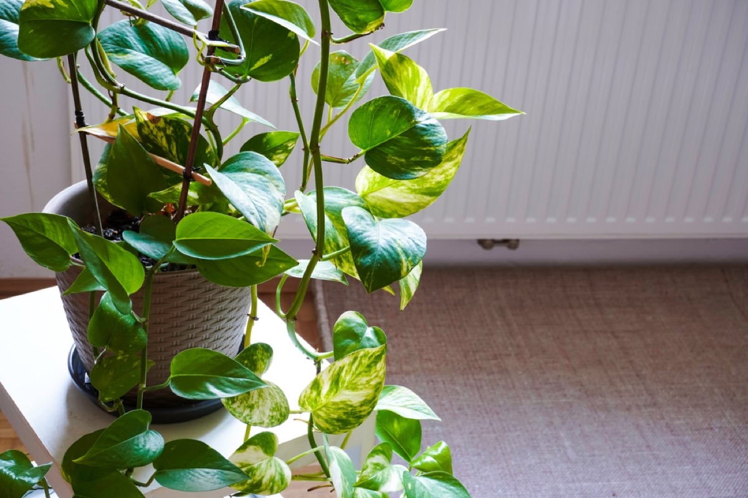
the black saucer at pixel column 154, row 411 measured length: 16 cm
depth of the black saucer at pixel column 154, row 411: 123 cm
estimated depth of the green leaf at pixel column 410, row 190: 111 cm
